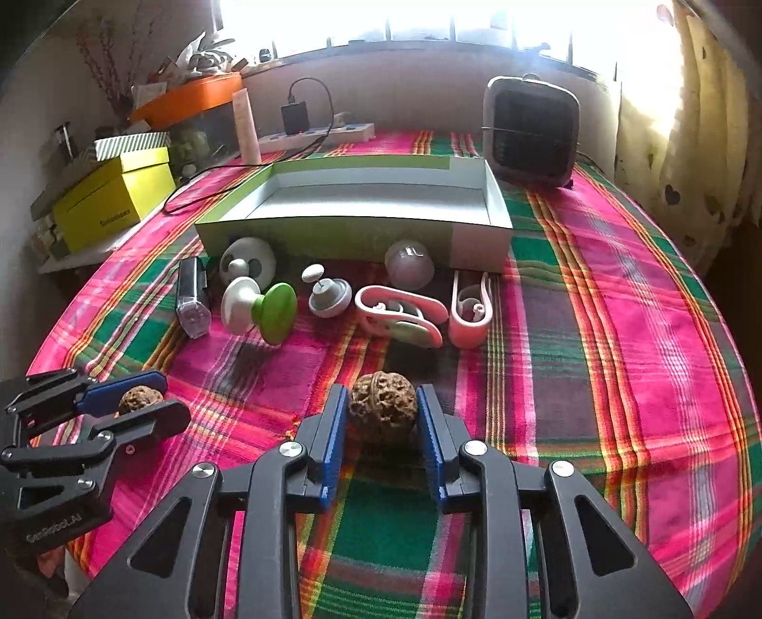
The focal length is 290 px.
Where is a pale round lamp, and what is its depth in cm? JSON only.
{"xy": [410, 264], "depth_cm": 16.2}
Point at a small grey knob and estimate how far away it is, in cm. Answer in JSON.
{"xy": [329, 293], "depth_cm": 15.6}
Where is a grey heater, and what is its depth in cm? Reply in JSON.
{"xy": [531, 131], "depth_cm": 24.6}
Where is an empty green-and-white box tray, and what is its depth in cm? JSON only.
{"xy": [334, 229], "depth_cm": 18.4}
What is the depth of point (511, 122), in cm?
25.1
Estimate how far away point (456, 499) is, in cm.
6.5
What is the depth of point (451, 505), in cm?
6.5
